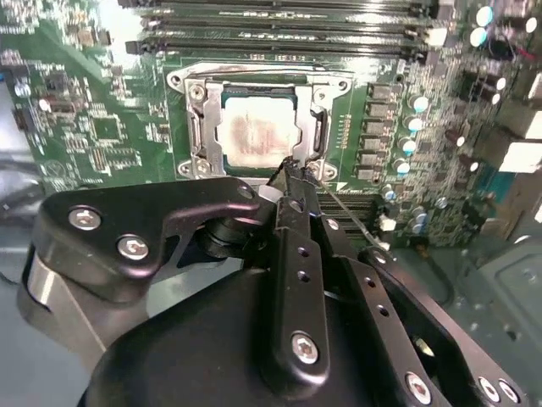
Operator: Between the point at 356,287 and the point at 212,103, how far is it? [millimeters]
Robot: 138 millimeters
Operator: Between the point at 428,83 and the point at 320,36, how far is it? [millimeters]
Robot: 68 millimeters
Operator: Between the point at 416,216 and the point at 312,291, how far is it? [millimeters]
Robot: 185 millimeters
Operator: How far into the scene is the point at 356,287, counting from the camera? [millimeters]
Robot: 89 millimeters
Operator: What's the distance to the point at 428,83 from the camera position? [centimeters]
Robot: 19.0 centimeters
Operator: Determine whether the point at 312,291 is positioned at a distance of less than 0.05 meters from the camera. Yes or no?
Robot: No
